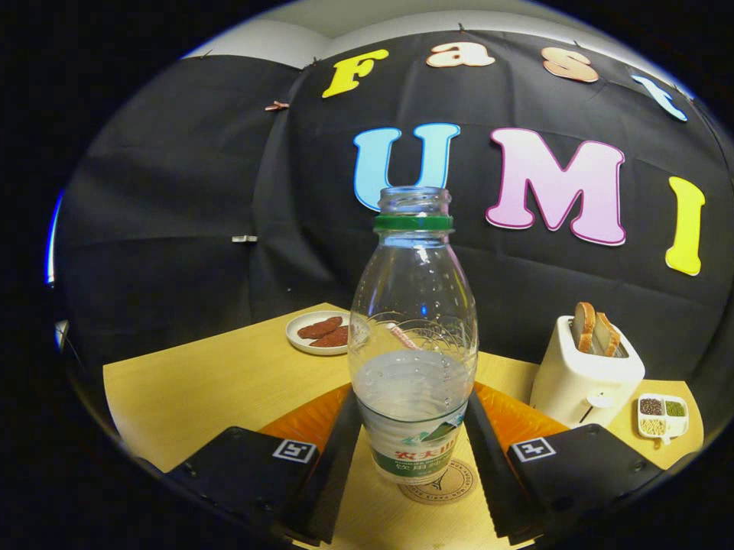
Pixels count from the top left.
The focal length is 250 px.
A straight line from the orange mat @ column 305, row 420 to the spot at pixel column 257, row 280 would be 0.994 metres long.
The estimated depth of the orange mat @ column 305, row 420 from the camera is 0.096 metres.
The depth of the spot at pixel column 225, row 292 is 0.940 metres.
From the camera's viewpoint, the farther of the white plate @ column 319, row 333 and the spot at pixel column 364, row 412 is the white plate @ column 319, row 333.
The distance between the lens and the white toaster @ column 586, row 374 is 0.164 metres.
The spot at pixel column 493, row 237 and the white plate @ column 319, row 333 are 0.463 metres apart.
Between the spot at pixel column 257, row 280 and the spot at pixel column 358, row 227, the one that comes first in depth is the spot at pixel column 358, row 227.
